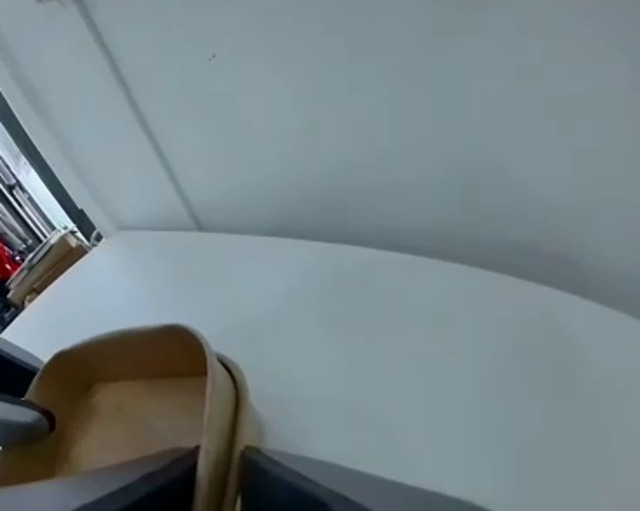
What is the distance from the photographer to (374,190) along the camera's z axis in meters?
0.323

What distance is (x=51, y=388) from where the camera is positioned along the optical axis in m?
0.093

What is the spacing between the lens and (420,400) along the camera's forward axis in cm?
14.6

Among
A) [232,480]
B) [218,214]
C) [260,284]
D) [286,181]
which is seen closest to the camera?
[232,480]

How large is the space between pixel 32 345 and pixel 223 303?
388 millimetres

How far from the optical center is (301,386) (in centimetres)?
16.4

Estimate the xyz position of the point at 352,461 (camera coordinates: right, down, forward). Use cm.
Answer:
(2.5, 11.0, 12.2)

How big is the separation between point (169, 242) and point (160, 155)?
0.489ft

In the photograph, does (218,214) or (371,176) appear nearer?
(371,176)

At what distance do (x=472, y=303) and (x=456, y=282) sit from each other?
0.023 m

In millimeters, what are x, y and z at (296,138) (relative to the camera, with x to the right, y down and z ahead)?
(-22, -139, 312)

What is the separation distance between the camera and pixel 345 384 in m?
0.161

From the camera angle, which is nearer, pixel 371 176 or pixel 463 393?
pixel 463 393

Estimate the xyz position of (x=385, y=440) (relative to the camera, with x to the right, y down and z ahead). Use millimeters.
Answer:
(43, 100, 130)

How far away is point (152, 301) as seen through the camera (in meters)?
0.273

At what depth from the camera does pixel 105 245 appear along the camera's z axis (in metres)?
0.488

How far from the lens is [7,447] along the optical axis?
0.054 metres

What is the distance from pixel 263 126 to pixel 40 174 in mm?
1555

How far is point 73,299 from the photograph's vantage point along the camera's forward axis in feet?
1.080

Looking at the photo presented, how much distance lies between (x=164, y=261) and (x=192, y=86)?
0.249 m

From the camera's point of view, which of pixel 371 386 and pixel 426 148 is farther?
pixel 426 148

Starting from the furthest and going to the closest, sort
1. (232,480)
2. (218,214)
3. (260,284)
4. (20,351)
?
1. (218,214)
2. (260,284)
3. (20,351)
4. (232,480)

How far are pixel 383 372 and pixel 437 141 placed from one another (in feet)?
0.749
